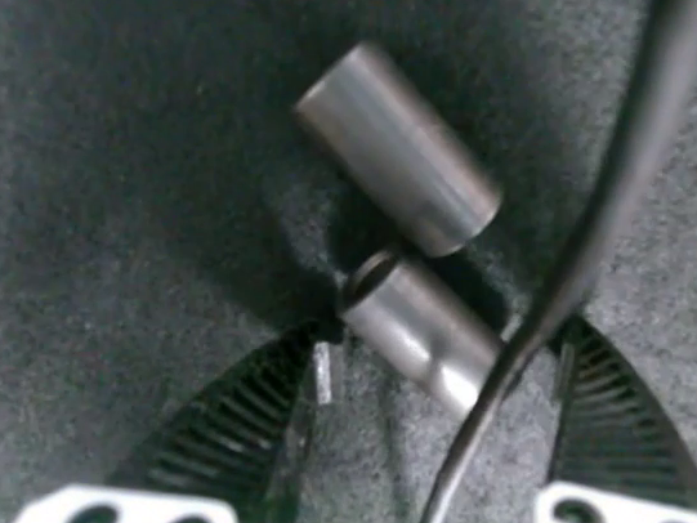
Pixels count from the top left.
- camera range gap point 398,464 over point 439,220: 4.1 cm.
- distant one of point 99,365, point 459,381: Point 99,365.
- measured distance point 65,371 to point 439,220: 9.3 cm.
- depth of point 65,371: 13.5 cm.
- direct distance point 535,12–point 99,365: 11.5 cm.
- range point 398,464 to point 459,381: 3.9 cm.
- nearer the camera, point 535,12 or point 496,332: Point 535,12.
